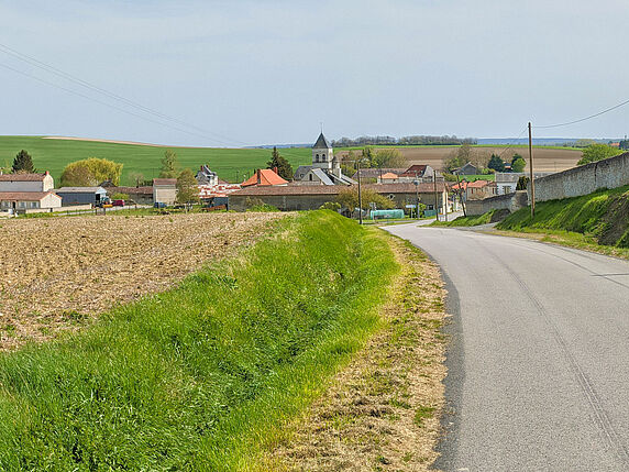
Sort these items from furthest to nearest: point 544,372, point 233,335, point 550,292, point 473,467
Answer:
point 550,292, point 233,335, point 544,372, point 473,467

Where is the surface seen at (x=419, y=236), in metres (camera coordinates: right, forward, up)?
(5.69, 46.64, 0.00)

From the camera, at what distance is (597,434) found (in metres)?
6.83

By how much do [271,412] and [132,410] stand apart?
1384 mm

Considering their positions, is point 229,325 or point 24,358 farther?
point 229,325

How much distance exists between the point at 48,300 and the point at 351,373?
230 inches

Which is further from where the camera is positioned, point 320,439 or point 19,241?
point 19,241

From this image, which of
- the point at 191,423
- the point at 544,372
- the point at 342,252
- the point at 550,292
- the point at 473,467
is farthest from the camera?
the point at 342,252

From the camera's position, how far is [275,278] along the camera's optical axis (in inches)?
650

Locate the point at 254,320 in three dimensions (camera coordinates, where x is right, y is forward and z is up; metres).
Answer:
(-0.87, 12.42, -1.22)

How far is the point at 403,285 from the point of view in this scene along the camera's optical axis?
1878 centimetres

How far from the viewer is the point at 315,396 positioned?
867 centimetres

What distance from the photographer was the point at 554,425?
7125mm

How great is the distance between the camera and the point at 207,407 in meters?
8.20

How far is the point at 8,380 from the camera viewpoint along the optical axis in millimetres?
7612

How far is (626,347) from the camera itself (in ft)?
34.2

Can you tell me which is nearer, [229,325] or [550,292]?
[229,325]

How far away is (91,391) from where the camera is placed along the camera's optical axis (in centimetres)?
752

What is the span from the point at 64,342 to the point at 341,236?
27010mm

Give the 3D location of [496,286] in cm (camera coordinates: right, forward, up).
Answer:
(372, 1761, -104)

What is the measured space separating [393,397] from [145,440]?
8.62 ft

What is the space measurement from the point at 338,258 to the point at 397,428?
1830 centimetres

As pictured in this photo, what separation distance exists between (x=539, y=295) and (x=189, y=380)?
8813 millimetres
